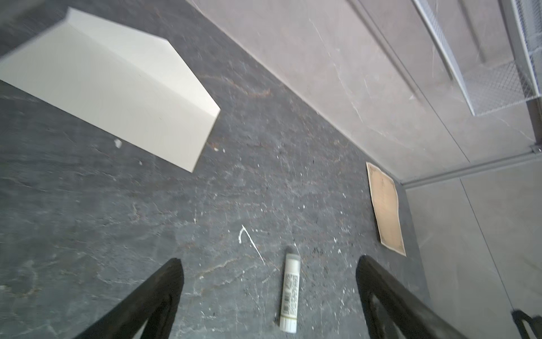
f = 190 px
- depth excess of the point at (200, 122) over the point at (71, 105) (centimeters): 9.8
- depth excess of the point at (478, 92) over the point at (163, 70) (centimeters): 13.0
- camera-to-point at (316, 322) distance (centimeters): 33.0
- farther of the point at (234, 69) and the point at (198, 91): point at (234, 69)
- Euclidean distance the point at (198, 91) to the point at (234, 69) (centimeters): 13.4
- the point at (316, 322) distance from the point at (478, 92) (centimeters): 56.7
